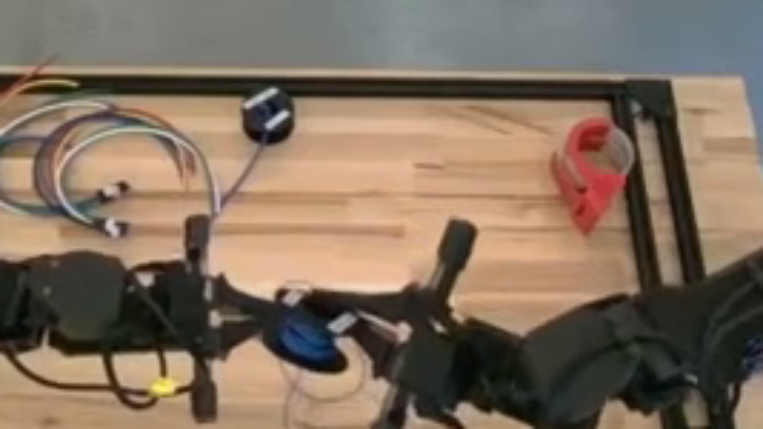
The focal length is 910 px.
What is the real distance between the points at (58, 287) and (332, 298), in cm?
22.0
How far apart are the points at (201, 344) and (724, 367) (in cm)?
51.9
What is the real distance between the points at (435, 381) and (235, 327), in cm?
27.3
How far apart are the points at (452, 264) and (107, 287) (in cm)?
27.4
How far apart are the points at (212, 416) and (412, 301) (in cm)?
23.2
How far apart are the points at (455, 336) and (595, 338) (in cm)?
8.4
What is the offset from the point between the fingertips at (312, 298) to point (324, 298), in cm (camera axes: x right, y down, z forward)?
0.8, -0.1, -0.9
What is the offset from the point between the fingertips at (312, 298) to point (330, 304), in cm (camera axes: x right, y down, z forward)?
1.2, 0.3, -1.1
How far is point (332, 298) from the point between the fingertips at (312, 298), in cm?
1.8
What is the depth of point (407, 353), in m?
0.651
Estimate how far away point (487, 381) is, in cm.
62.0
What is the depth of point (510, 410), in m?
0.625
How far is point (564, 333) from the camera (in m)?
0.551
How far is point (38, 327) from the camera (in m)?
0.756
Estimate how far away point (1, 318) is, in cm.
77.4
